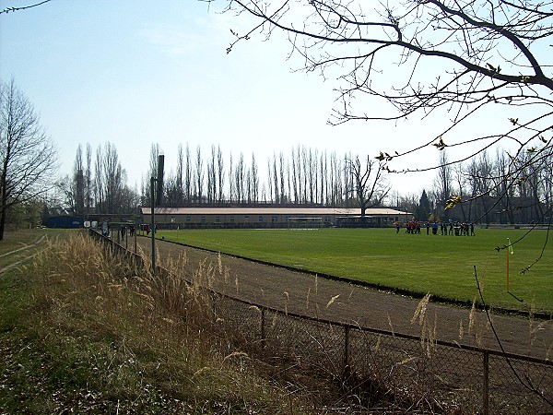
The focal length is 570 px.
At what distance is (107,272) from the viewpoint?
13898 mm

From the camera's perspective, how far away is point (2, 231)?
2196 inches

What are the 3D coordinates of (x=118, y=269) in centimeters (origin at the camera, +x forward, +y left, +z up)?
(1590, 443, -174)

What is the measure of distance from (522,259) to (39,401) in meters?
28.4

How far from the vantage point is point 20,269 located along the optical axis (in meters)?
18.9

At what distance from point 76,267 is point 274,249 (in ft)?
86.4

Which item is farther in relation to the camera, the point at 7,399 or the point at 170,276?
the point at 170,276

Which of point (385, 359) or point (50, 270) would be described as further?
point (50, 270)

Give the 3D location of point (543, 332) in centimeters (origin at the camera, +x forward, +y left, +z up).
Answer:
(1227, -578, -270)

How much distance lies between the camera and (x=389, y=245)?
145ft

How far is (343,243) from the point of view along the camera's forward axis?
49.2m

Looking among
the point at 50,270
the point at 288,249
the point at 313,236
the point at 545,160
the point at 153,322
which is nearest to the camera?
the point at 545,160

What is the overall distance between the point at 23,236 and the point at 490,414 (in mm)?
63443

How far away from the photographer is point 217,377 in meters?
6.96

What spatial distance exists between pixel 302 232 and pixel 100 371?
7112 cm

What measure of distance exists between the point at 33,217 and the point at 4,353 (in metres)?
70.8

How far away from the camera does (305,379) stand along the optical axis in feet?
24.9

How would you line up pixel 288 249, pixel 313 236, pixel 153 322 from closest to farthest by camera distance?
pixel 153 322 → pixel 288 249 → pixel 313 236

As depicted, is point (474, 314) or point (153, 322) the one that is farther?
point (153, 322)

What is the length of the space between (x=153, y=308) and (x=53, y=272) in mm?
5991

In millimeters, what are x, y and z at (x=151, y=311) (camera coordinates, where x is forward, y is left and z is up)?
(10266, 2261, -1877)

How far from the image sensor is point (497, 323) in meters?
13.2

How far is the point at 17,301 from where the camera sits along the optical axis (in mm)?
13305
